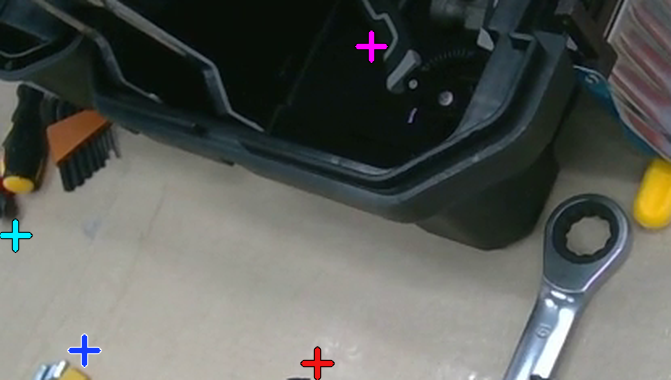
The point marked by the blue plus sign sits 43.3 centimeters from the camera.
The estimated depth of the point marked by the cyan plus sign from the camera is 50.8 centimeters.
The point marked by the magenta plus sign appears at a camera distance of 39.7 centimeters.
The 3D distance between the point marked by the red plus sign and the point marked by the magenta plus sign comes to 17.4 centimeters.
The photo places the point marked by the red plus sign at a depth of 34.5 centimeters.
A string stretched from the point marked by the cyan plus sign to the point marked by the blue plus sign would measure 12.0 centimeters.
